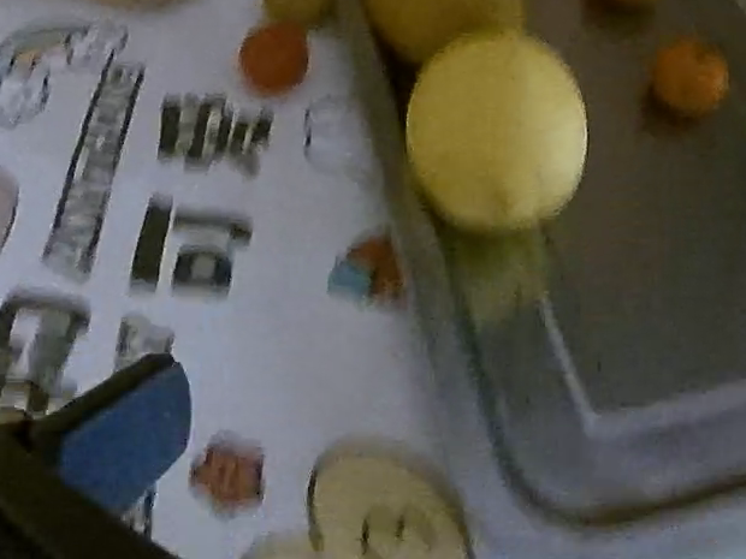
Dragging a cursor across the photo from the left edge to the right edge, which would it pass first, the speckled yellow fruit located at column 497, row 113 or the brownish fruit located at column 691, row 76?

The speckled yellow fruit.

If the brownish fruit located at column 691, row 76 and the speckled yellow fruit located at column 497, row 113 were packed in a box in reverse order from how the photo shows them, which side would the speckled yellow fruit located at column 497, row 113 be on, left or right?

Right.

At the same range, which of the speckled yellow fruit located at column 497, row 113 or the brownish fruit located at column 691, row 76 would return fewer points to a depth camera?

The brownish fruit.

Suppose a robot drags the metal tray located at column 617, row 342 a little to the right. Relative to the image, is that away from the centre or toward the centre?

Away from the centre.

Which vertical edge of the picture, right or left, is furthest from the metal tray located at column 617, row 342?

Left.

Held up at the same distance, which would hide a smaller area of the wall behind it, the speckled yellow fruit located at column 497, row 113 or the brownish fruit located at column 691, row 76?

The brownish fruit.

